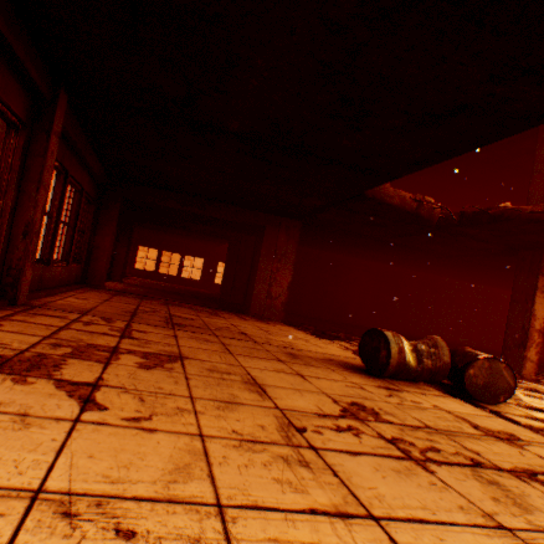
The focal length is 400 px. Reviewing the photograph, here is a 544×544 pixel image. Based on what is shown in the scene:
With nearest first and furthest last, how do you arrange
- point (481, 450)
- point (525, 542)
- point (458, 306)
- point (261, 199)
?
point (525, 542)
point (481, 450)
point (261, 199)
point (458, 306)

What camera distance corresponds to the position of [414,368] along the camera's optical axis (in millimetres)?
4538

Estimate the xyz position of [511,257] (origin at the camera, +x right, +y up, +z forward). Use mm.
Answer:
(5976, 365, 10669)

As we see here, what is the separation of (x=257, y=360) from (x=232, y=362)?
393 mm

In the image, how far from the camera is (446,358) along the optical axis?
4608 millimetres

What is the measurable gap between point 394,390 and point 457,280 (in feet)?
50.8

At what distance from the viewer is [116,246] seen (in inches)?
548

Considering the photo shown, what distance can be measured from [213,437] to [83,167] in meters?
6.74

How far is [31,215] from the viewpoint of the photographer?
4345 mm

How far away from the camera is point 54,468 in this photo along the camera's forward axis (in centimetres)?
126

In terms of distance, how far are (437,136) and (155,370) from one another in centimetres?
372

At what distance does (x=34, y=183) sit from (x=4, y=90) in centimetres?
114

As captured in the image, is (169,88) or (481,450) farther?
(169,88)

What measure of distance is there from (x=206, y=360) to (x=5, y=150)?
10.5 ft

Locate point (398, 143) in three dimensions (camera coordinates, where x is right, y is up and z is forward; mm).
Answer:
(1424, 1481, 4730)

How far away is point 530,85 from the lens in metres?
3.28

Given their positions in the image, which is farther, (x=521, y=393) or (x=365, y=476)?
(x=521, y=393)

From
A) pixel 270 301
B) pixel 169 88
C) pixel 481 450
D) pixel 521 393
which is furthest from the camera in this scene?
pixel 270 301

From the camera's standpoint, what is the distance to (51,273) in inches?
246

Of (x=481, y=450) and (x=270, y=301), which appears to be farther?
(x=270, y=301)

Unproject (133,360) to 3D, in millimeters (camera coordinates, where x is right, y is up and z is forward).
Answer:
(-1057, -671, 2921)

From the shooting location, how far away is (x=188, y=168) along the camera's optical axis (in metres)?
7.22

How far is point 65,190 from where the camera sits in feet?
20.3
